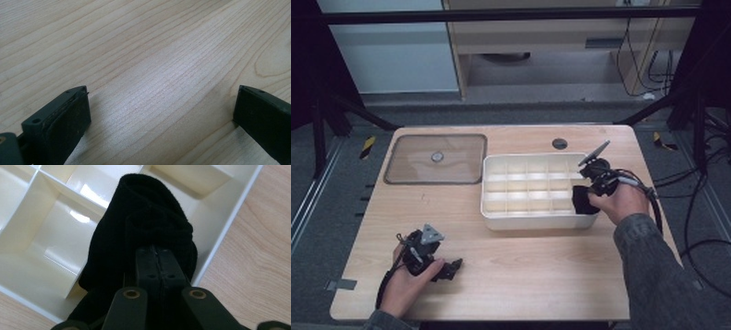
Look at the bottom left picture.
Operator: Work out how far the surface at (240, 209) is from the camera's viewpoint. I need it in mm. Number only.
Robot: 193
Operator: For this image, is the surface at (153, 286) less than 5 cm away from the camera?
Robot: no
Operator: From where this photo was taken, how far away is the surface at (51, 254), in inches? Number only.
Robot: 6.8
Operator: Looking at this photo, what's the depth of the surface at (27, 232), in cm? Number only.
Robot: 16.6
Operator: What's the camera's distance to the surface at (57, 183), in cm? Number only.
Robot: 14.2
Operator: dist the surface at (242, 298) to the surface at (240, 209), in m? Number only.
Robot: 0.083
